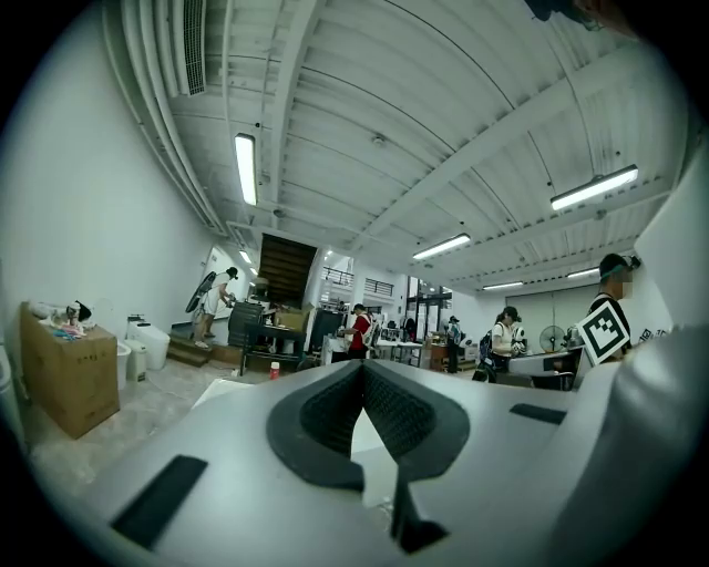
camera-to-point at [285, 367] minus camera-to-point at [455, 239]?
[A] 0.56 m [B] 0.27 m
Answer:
A
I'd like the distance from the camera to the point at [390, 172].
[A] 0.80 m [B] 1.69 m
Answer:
B
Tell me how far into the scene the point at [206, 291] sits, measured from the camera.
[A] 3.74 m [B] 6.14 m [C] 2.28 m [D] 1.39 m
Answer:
C
